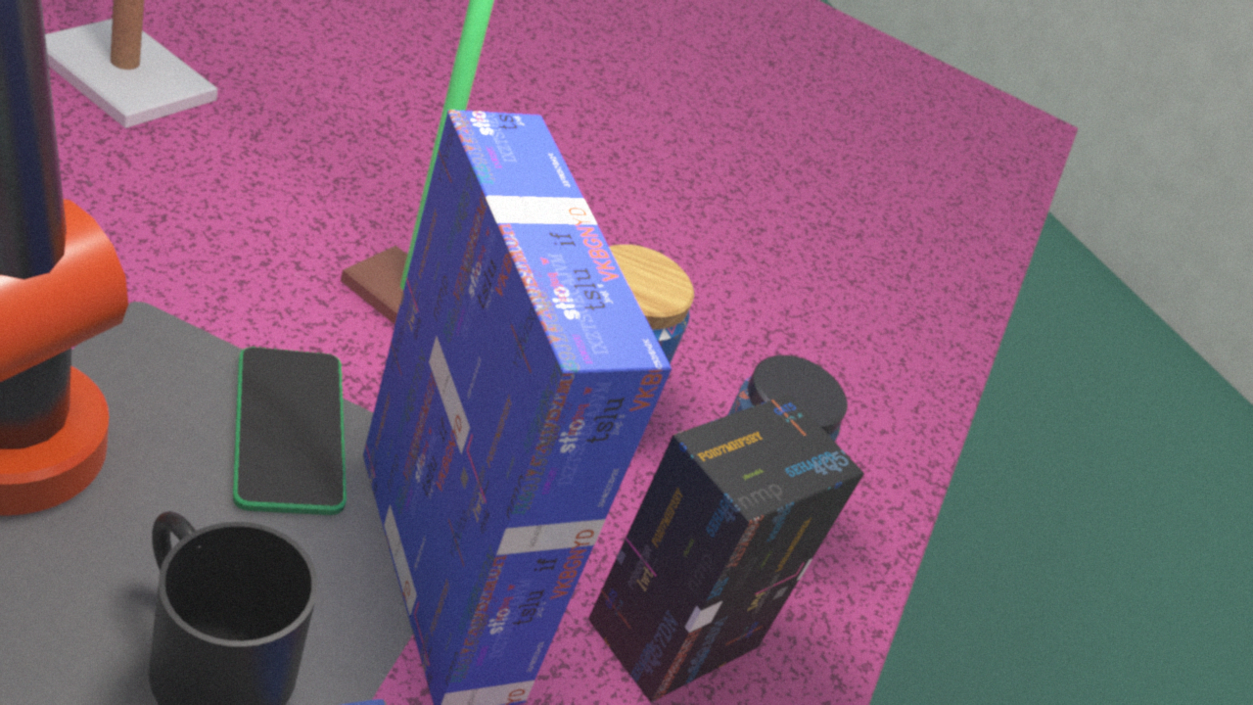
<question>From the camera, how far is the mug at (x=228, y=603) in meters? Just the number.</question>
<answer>0.733</answer>
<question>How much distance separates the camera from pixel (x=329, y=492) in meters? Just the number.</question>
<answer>0.817</answer>
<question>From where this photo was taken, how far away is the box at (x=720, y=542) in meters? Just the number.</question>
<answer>0.697</answer>
